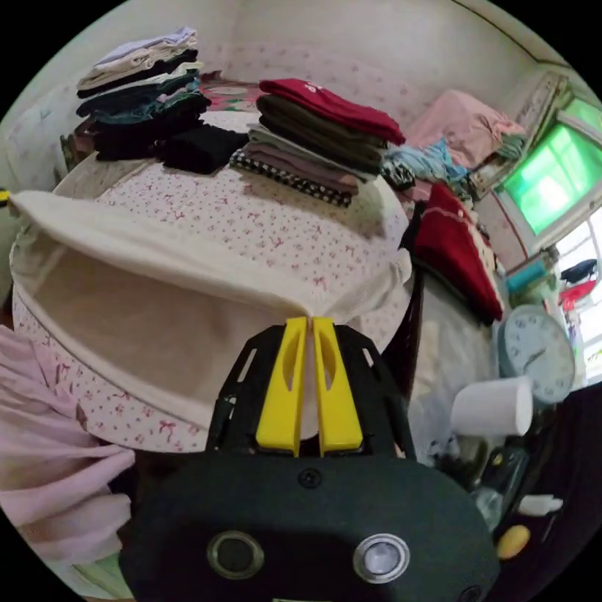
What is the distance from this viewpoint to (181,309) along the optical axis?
1.306 feet

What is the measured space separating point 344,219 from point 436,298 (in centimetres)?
39.0

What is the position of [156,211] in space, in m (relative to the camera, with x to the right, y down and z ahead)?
(-0.433, -0.276, 0.502)

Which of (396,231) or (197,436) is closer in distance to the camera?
(197,436)

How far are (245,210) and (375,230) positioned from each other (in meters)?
0.439

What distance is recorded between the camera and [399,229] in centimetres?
72.6

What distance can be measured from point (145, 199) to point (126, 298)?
373mm

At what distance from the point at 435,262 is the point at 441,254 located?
4.0cm

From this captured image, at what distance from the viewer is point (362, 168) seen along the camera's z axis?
22.61 inches

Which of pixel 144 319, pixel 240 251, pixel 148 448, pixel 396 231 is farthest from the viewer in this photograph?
pixel 396 231

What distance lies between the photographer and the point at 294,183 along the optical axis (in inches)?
26.17

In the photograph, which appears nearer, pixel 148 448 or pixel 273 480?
pixel 273 480

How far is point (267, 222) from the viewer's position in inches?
22.40

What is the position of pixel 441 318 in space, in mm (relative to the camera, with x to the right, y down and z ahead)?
(413, 44, 519)

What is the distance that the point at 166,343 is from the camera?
0.361m

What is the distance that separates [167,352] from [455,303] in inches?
31.94

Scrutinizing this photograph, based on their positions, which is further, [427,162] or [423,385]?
[427,162]

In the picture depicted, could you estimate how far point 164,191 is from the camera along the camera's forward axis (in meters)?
0.547

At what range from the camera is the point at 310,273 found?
20.55 inches

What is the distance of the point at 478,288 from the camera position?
489 mm

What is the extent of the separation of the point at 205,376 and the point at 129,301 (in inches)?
9.87

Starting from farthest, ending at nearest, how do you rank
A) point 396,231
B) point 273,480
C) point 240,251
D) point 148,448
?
point 396,231
point 240,251
point 148,448
point 273,480

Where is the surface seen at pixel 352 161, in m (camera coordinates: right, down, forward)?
(0.157, -0.441, 0.555)
